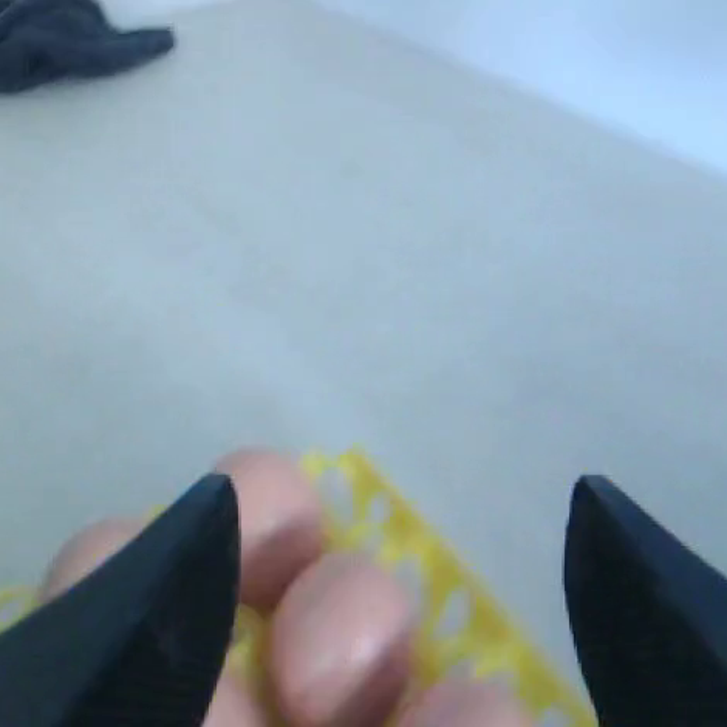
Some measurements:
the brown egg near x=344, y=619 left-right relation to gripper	left
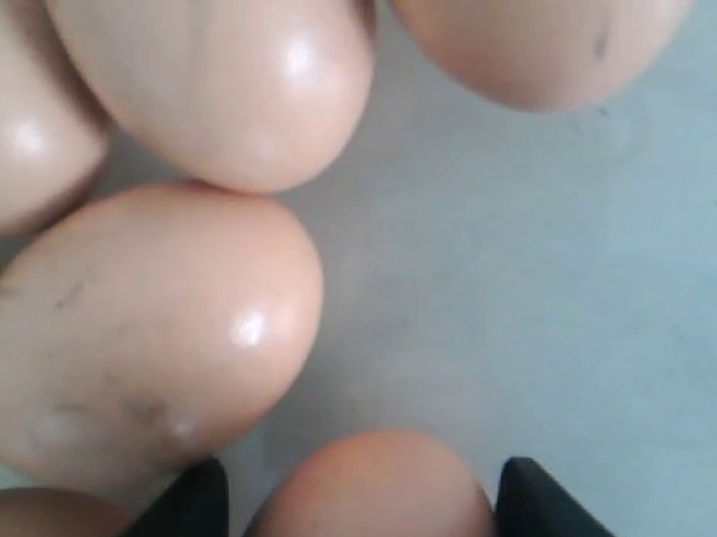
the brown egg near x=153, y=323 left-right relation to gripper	left
